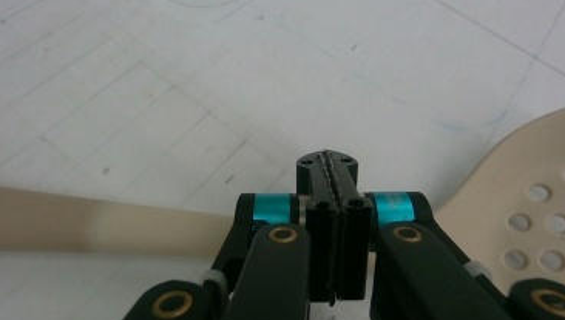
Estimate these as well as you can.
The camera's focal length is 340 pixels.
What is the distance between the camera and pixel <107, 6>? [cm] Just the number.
15.6
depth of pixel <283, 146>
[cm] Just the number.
13.3
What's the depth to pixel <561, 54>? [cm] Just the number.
17.0
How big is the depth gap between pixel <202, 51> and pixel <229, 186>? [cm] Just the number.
2.6
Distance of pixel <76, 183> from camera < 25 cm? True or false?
True.
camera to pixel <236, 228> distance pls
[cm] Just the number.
7.7
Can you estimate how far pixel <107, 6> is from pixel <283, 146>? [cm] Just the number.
10.6
